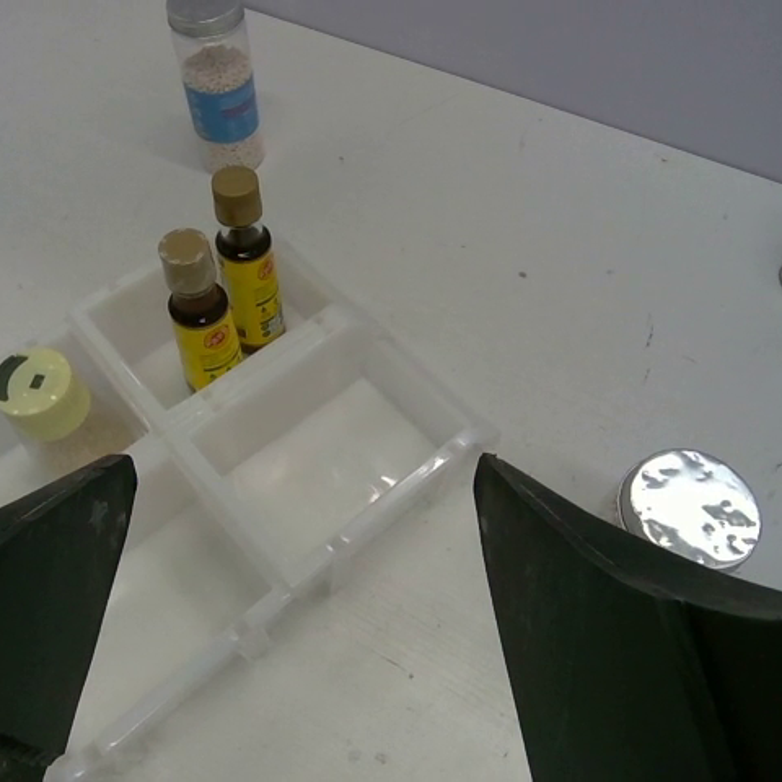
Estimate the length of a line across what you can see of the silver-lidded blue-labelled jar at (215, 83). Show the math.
True size ≈ 5.8 cm
Edges: (184, 89), (253, 77)
Size in the image = √((253 - 184)² + (89 - 77)²) = 70 px
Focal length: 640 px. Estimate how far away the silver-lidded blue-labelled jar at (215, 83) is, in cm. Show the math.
Distance from the camera = focal length × true size / size in the image = 640 × 5.8 / 70 = 53.0 cm
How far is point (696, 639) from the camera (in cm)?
6.2
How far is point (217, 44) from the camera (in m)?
0.489
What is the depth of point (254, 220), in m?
0.391
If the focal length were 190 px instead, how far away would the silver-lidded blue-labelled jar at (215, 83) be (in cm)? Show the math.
Distance from the camera = focal length × true size / size in the image = 190 × 5.8 / 70 = 15.7 cm
